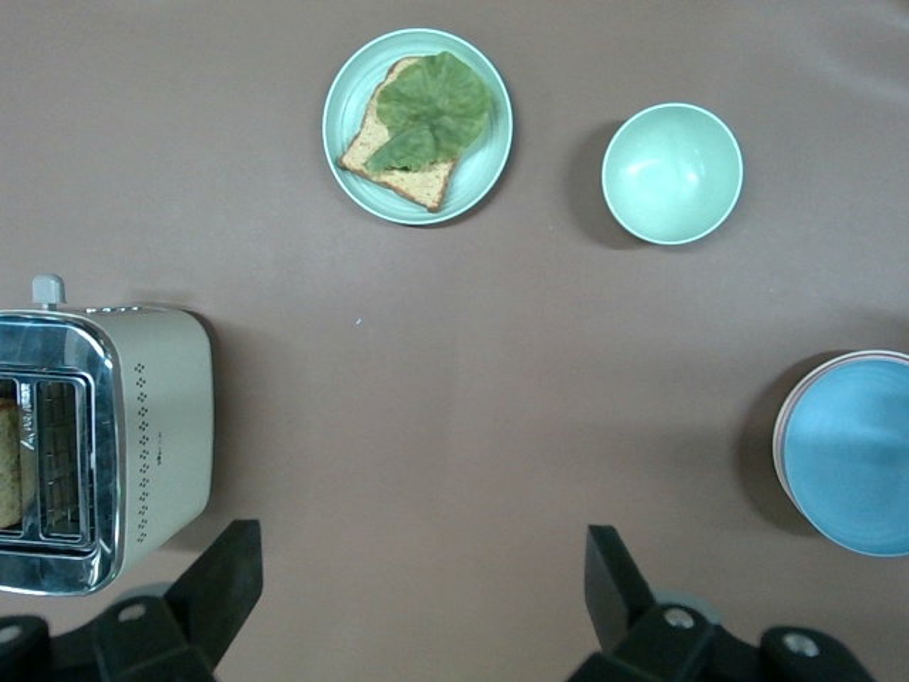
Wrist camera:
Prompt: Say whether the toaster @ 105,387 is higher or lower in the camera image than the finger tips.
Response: higher

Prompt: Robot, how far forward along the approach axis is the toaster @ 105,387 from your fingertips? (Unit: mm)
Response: 290 mm

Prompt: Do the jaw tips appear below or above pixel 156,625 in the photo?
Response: above

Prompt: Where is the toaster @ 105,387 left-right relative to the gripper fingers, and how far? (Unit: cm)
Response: 28 cm to the left

